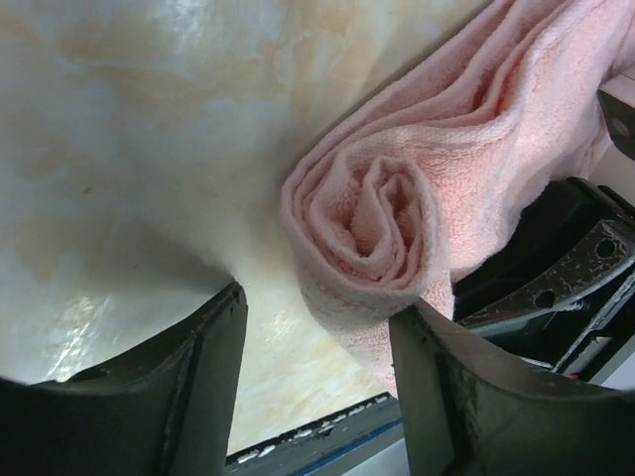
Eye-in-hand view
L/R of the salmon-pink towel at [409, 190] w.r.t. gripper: right
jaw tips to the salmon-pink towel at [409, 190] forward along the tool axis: 1.1 centimeters
